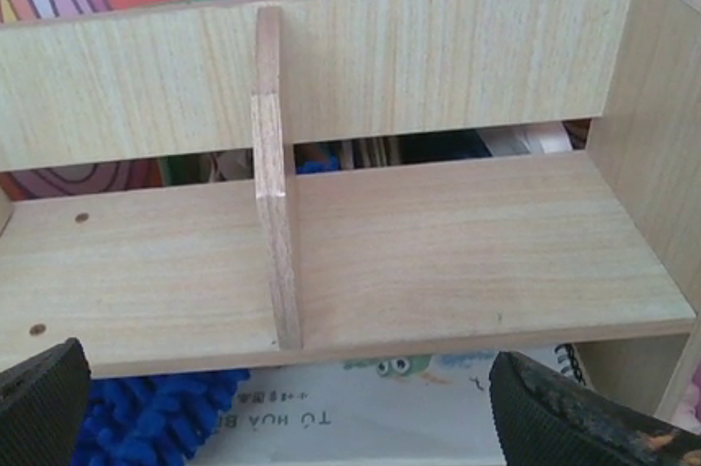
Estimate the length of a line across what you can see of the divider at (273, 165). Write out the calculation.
True size ≈ 16.8 cm
Endpoints: (265, 7), (284, 348)
Apparent size = √((284 − 265)² + (348 − 7)²) = 342 px
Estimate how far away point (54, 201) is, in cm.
41.4
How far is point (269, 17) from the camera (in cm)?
31.5
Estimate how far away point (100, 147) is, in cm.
37.9
